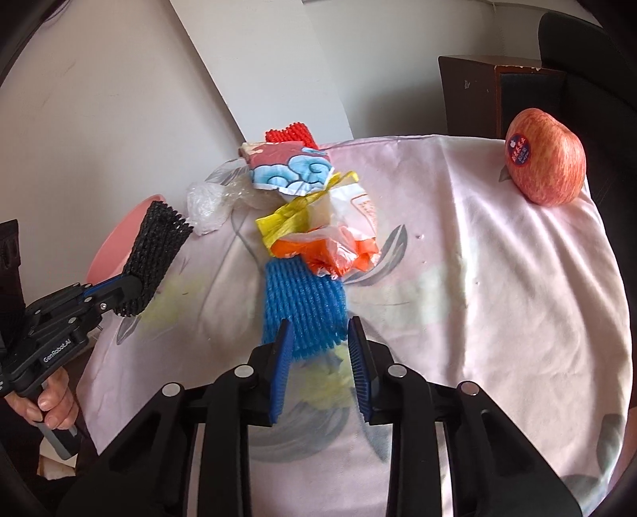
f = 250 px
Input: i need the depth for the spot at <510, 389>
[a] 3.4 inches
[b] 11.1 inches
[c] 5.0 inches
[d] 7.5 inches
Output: [a] 3.4 inches
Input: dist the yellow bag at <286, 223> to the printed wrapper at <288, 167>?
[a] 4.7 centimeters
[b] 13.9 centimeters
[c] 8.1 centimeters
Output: [a] 4.7 centimeters
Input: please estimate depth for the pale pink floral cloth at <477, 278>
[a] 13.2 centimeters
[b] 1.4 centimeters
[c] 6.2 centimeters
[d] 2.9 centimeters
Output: [a] 13.2 centimeters
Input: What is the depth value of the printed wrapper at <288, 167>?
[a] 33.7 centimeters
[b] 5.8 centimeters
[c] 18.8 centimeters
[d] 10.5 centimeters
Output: [c] 18.8 centimeters
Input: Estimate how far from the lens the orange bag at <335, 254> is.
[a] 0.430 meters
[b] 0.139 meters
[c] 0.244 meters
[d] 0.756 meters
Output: [b] 0.139 meters
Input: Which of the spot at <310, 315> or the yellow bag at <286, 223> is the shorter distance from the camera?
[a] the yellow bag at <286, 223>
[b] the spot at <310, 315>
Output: [b] the spot at <310, 315>
